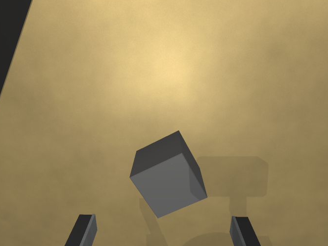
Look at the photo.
The distance between the lens and the cube at (168, 175) is nineteen centimetres.
The z-distance from the camera to the spot at pixel (20, 135) is twenty-three centimetres.
Seen from the camera, the spot at pixel (84, 157) lies at a depth of twenty-four centimetres.
In camera coordinates, the spot at pixel (200, 102) has a depth of twenty-two centimetres.
From the camera's viewpoint, the farther of the spot at pixel (240, 211) and the spot at pixel (288, 90) is the spot at pixel (240, 211).
By my estimate, the spot at pixel (252, 178) is twenty-five centimetres from the camera.
The spot at pixel (224, 152) lies at roughly twenty-four centimetres from the camera.
The Euclidean distance from the cube at (168, 175) to the spot at pixel (240, 211) measures thirteen centimetres.
